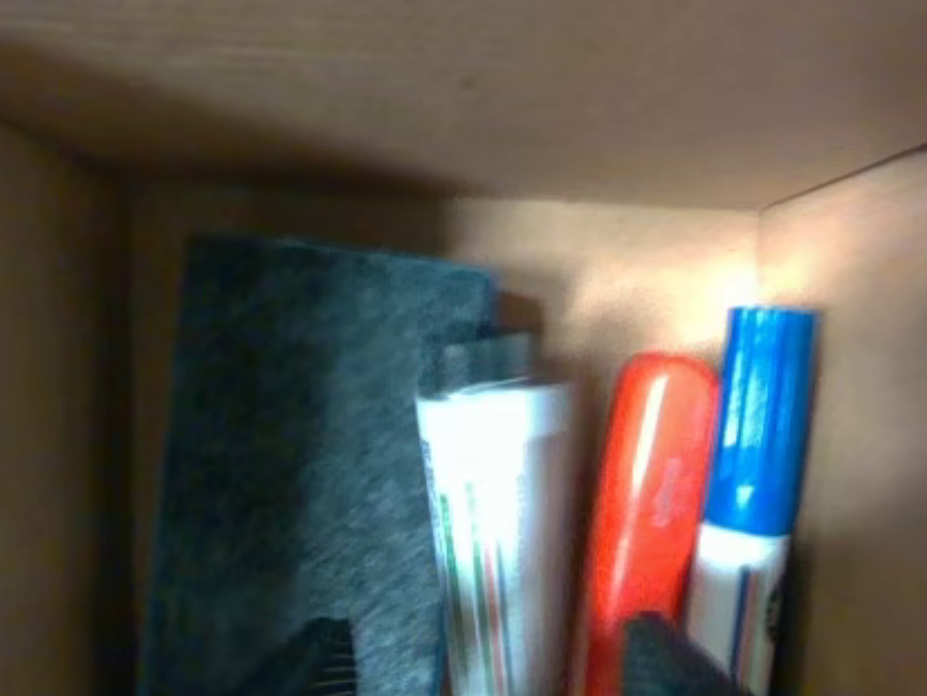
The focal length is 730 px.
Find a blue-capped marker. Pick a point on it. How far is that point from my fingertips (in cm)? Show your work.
Where the fingertips would meet: pixel (481, 668), depth ≈ 9.5 cm
Blue-capped marker: pixel (741, 551), depth ≈ 12.6 cm
Forward = object depth - fingertip depth = 12.6 - 9.5 = 3.1 cm
Right of the fingertips ≈ 4.5 cm
Down from the fingertips ≈ -0.9 cm
Total distance = sqrt(forward^2 + right^2 + down^2) = sqrt(3.1^2 + 4.5^2 + (-0.9)^2) = 5.5 cm
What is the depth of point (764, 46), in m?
0.069
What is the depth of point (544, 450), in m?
0.120
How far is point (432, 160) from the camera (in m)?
0.115
